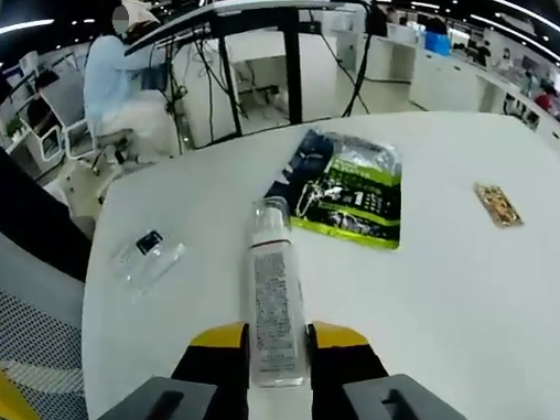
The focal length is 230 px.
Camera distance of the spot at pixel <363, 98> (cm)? I'd say 235.9 cm.
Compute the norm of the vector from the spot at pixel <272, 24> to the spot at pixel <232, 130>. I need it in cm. ~127.5 cm
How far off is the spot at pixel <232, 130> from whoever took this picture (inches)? 62.7 in or so.
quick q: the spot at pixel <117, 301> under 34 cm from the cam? Yes.
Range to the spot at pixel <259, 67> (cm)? Estimated at 188.3 cm.
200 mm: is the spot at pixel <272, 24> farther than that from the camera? Yes.
